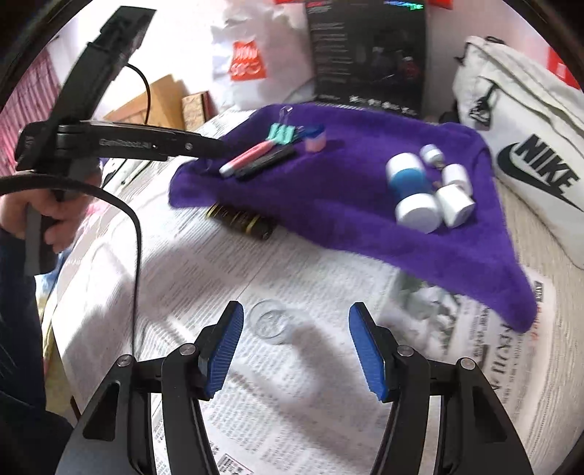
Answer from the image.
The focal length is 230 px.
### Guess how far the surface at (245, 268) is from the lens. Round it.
18 cm

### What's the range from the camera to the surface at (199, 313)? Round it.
16 cm

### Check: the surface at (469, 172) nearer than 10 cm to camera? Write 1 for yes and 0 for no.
0

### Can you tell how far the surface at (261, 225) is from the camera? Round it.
20 cm

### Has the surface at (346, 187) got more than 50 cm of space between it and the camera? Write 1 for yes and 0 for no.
0

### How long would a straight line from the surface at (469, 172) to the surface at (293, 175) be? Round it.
22 cm

